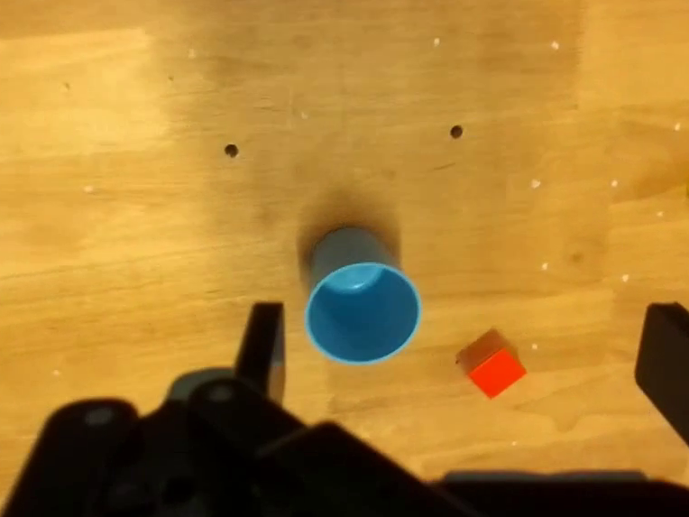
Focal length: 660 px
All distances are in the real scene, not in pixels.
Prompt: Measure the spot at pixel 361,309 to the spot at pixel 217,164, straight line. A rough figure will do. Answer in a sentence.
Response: The 3D distance between the spot at pixel 361,309 and the spot at pixel 217,164 comes to 0.15 meters.

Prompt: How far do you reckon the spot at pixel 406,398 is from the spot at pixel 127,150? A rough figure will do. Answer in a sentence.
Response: Measured point to point, the spot at pixel 406,398 and the spot at pixel 127,150 are 0.30 meters apart.

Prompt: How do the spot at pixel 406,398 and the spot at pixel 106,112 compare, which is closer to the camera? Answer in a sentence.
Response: Between the spot at pixel 106,112 and the spot at pixel 406,398, the nearer to the camera turns out to be the spot at pixel 106,112.

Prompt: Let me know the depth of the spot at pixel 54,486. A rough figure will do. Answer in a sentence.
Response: Relative to the camera, the spot at pixel 54,486 sits at a depth of 0.09 meters.

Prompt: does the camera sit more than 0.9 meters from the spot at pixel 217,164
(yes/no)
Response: no

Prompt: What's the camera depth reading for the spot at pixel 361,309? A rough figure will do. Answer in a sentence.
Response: The spot at pixel 361,309 appears at a camera distance of 0.50 meters.

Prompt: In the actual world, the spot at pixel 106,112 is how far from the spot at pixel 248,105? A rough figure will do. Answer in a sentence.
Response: The distance of the spot at pixel 106,112 from the spot at pixel 248,105 is about 0.10 meters.

